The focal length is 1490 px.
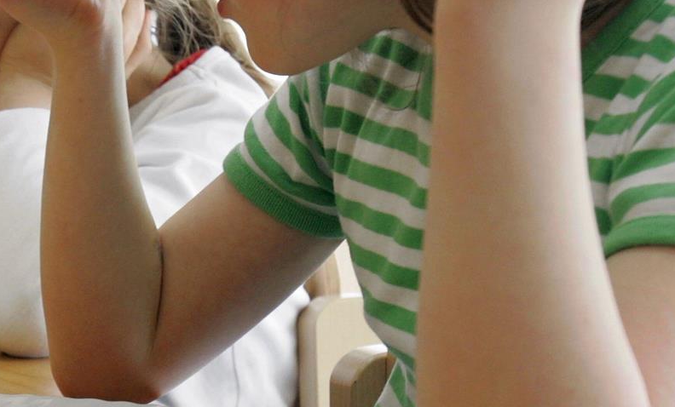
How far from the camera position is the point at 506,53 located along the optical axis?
50cm

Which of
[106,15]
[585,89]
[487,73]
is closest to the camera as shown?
[487,73]

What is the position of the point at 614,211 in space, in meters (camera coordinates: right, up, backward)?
(0.11, 0.00, -0.61)

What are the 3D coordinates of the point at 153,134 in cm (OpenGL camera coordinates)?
(-15, 6, -120)

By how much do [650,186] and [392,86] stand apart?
28 centimetres

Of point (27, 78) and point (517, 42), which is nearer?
point (517, 42)

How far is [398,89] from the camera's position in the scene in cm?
84

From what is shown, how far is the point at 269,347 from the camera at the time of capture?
115 centimetres

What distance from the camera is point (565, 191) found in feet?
1.65

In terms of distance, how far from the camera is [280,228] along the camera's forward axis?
920 millimetres

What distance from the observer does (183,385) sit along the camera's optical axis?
1087 mm

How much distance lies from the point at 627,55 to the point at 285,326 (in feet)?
1.73

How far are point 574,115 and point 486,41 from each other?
39mm

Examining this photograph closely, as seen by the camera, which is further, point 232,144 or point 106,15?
point 232,144

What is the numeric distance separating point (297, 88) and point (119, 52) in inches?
4.8

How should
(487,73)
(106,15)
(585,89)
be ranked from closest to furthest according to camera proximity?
(487,73)
(585,89)
(106,15)

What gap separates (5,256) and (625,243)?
57 cm

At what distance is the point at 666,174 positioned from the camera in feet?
1.92

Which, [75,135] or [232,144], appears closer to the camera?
[75,135]

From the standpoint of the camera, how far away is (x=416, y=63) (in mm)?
838

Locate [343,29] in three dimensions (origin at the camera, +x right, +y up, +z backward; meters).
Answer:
(0.00, 0.08, -0.72)

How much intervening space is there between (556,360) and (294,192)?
0.42 meters

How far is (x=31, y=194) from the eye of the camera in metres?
1.10
